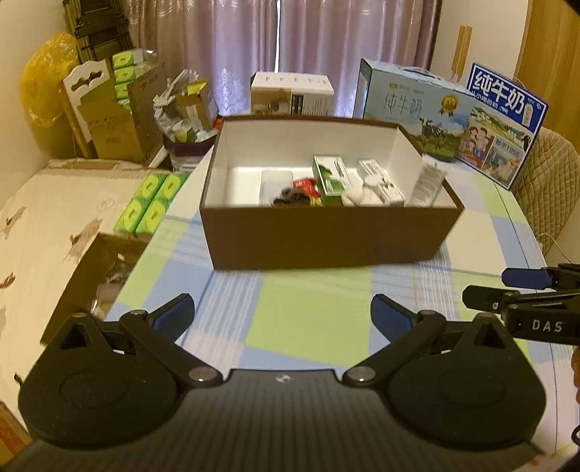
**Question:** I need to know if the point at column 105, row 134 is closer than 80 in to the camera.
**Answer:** yes

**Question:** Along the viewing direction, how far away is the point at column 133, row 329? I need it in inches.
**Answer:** roughly 3.0 in

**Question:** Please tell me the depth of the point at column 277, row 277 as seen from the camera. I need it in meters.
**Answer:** roughly 0.368 m

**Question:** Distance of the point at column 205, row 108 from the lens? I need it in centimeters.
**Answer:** roughly 100.1 cm

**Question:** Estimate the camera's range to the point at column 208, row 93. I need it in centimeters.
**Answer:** roughly 102.4 cm

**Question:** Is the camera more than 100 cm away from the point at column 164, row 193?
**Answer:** no

